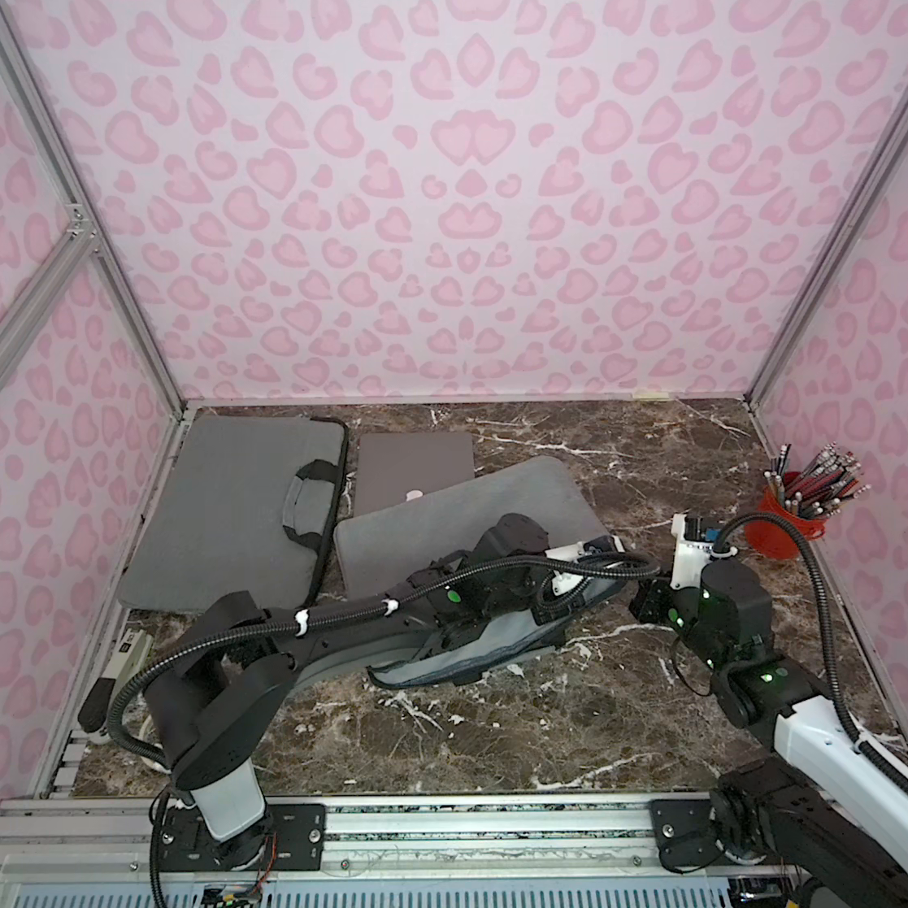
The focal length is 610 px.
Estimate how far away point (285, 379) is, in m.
1.238
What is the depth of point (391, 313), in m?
1.124
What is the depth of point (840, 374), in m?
1.039
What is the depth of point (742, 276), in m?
1.064
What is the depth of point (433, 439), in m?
1.174
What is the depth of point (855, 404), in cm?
100.9
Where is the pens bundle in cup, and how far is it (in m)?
(813, 488), 0.922 m
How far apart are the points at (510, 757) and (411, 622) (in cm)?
36.9
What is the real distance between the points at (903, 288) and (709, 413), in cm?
38.7
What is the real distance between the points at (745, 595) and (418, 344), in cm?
74.2
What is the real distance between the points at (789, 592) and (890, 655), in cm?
16.9
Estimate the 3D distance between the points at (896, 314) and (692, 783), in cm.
74.0
